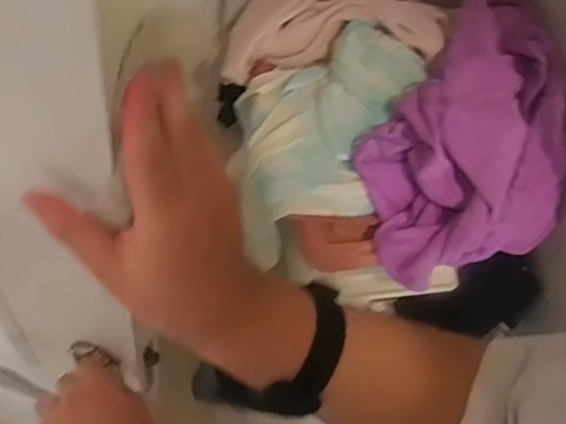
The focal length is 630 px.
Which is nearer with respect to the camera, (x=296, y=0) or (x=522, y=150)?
(x=522, y=150)

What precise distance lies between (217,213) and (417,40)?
1.943ft

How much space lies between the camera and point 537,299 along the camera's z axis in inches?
34.97

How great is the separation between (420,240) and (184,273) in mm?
480

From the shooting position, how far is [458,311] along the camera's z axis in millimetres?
945

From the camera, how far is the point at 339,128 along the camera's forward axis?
79.1 centimetres

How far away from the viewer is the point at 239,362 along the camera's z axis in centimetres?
36.8

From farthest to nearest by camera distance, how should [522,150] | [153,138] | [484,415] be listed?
[522,150], [484,415], [153,138]

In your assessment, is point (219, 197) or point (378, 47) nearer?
point (219, 197)

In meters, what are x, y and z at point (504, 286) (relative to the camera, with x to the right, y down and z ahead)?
(0.300, 0.102, 0.901)

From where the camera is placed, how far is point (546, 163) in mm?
753

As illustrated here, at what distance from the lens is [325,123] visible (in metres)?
0.791

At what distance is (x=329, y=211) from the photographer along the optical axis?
0.787 m

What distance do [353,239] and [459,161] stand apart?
0.158 m

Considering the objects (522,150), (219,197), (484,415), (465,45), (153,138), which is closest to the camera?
(153,138)

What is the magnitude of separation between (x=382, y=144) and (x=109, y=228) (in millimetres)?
487

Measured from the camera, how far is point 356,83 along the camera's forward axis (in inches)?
31.67

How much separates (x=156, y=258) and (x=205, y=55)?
0.732 meters

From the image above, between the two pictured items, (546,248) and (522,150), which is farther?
(546,248)

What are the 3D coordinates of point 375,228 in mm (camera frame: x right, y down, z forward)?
(111, 19, 795)

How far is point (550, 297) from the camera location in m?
0.860

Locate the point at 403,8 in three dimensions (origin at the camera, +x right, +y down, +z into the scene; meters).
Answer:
(0.158, -0.273, 0.854)

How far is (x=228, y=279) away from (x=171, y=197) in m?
0.063
